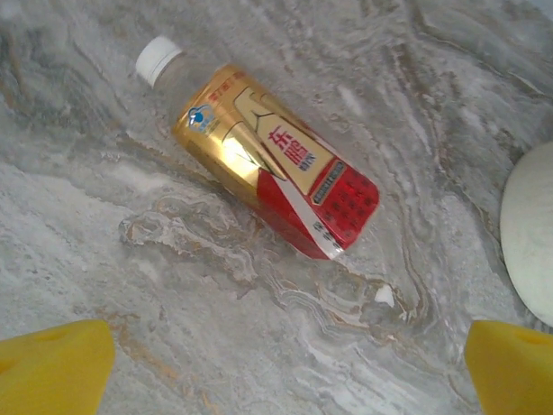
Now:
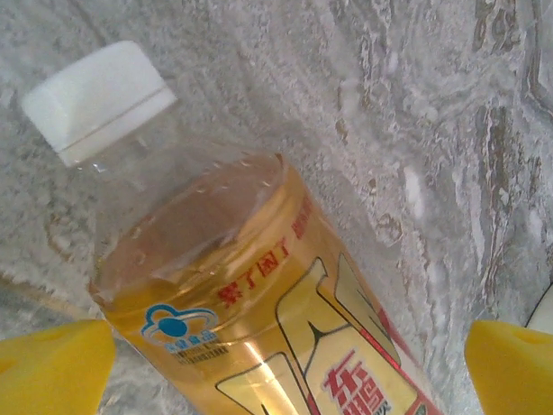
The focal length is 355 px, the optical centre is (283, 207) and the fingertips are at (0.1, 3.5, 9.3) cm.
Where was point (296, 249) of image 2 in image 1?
[236, 82]
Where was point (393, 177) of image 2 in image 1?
[331, 92]
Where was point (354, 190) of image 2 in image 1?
[306, 101]
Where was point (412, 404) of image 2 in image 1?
[331, 159]
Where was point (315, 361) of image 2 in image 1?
[260, 127]
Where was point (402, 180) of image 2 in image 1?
[338, 93]
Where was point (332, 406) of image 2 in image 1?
[276, 149]
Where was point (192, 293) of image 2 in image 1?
[199, 99]
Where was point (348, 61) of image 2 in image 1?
[282, 36]
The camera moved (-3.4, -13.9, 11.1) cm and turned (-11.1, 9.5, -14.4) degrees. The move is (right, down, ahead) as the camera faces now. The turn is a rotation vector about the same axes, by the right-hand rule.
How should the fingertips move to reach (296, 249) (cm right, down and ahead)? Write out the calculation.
Match in image 1: (236, 82)
Lens distortion: small
With the camera's turn undone = (236, 82) rotated by (11.1, -9.5, 14.4) degrees = (214, -24)
Shift in y = -24 - 249 = -273 px
Pixels from centre = -24 - 207 = -231 px
Depth = (focal length · move down - pixels from centre · move ahead) / shift = (355 · (-13.9) - (-231) · 11.1) / (-273) = (-4934.5 - (-2564.1)) / (-273) = -2370.4 / (-273) = 8.7 cm
Right of the camera = (x - centre x) · depth / focal length = (296 - 283) · 8.7 / 355 = 0.3 cm
Down from the camera = (y - centre y) · depth / focal length = (249 - 207) · 8.7 / 355 = 1.0 cm
From the fingertips = (right, down, depth) - fingertips = (0.3, 1.0, 8.7) - (0.1, 3.5, 9.3) = (0.2, -2.5, -0.6) cm
Is that point where the fingertips would close? no
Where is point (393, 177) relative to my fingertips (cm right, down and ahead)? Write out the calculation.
Match in image 1: (331, 92)
Lens distortion: small
With the camera's turn undone = (331, 92) rotated by (11.1, -9.5, 14.4) degrees = (312, 23)
Shift in y = 23 - 177 = -154 px
Pixels from centre = 23 - 207 = -184 px
Depth = (focal length · move down - pixels from centre · move ahead) / shift = (355 · (-13.9) - (-184) · 11.1) / (-154) = (-4934.5 - (-2042.4)) / (-154) = -2892.1 / (-154) = 18.8 cm
Right of the camera = (x - centre x) · depth / focal length = (393 - 283) · 18.8 / 355 = 5.8 cm
Down from the camera = (y - centre y) · depth / focal length = (177 - 207) · 18.8 / 355 = -1.6 cm
From the fingertips = (right, down, depth) - fingertips = (5.8, -1.6, 18.8) - (0.1, 3.5, 9.3) = (5.7, -5.1, 9.5) cm
Is that point where the fingertips would close? no
